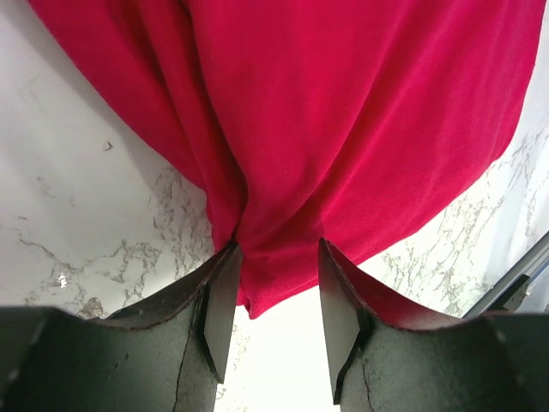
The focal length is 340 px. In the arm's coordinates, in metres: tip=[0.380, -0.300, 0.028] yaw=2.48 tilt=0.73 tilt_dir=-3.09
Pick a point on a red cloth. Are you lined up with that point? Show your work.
Red cloth: at (336, 120)
Where the gripper would land if it went straight down: (268, 243)
Offset right in the image ≈ 0.034 m
Offset up in the image ≈ 0.053 m
Image right, in the arm's axes = (cos(yaw), sin(yaw)) = (cos(2.48), sin(2.48)) = (-0.789, 0.614)
Image up, in the arm's axes = (-sin(yaw), cos(yaw)) = (-0.614, -0.789)
Move = offset right × image right + offset up × image up = 0.034 × (-0.789, 0.614) + 0.053 × (-0.614, -0.789) = (-0.059, -0.021) m
New position = tip + move = (0.380, -0.300) + (-0.059, -0.021) = (0.321, -0.321) m
Length of the move = √((-0.059)² + (-0.021)²) = 0.063 m
Lined up (within 0.02 m)? 0.063 ≥ 0.02, so no
